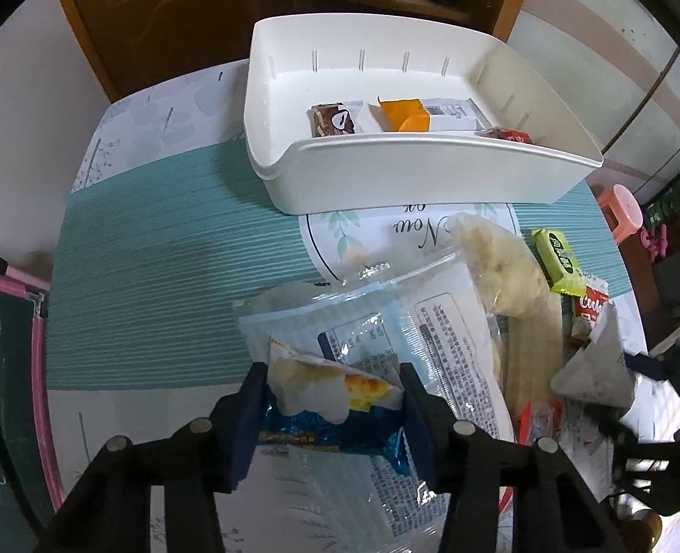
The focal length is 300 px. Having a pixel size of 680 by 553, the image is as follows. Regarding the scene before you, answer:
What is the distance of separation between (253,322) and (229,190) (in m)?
0.16

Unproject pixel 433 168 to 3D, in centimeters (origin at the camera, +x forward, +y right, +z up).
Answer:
(19.0, 6.5, 7.5)

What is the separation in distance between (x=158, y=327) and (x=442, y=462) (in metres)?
0.21

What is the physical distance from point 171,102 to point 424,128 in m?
0.32

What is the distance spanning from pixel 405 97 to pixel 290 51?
150 mm

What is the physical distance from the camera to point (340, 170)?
0.18 m

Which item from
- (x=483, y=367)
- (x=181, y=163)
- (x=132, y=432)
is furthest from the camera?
(x=181, y=163)

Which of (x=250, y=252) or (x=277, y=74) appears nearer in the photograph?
(x=250, y=252)

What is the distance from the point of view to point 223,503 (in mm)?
151

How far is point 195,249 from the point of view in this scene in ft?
0.72

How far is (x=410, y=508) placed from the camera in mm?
102

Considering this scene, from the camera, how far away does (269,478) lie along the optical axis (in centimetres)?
16.2

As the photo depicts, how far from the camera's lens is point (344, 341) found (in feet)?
0.42

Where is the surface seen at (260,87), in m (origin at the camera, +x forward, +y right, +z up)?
(0.216, -0.068, 0.168)

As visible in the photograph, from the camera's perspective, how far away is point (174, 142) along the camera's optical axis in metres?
0.27

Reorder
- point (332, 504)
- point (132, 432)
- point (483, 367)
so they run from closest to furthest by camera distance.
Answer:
point (332, 504)
point (483, 367)
point (132, 432)

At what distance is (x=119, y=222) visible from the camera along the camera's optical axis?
0.23 m

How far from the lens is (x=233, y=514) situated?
14.8 cm

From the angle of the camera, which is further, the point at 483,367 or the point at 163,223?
the point at 163,223

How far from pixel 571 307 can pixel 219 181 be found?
1.135 feet

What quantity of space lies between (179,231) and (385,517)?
0.822 ft

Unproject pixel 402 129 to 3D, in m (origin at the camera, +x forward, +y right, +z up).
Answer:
(0.266, 0.063, 0.147)

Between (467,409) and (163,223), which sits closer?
(467,409)
